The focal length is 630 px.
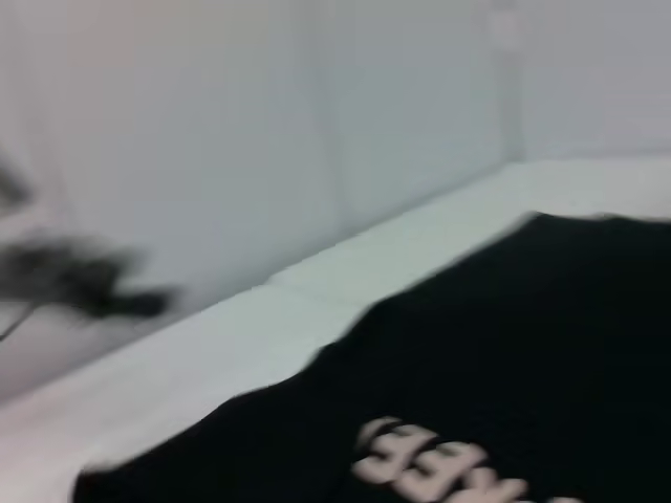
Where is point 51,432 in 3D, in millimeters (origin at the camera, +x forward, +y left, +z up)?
(618, 279, -173)

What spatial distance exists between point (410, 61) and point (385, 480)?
2.543ft

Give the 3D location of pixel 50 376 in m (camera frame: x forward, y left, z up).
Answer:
(0.804, 0.365, -0.156)

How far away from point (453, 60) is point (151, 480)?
0.847m

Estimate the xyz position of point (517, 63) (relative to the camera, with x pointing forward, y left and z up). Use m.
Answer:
(1.158, -0.317, 0.342)

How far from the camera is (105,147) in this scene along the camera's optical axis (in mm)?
810

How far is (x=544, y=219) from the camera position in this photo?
854 mm

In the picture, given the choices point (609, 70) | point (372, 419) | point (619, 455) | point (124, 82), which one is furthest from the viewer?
point (609, 70)

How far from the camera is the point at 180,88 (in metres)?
0.848

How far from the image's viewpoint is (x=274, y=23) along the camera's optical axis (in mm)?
902

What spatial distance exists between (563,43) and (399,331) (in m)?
0.703

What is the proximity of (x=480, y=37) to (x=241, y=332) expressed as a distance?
27.23 inches

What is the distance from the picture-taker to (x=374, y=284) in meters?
0.776

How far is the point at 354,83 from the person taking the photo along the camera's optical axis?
0.988 m

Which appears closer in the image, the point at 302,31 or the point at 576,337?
the point at 576,337

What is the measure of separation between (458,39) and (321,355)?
69.0cm

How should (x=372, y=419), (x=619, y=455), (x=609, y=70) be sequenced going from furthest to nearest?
(x=609, y=70), (x=372, y=419), (x=619, y=455)

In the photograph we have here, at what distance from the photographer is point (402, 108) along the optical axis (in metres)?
1.043

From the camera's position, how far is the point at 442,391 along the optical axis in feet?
1.651

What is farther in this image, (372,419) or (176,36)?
(176,36)

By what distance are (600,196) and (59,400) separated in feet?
2.415

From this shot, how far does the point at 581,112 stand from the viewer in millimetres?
1100

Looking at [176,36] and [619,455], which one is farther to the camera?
[176,36]
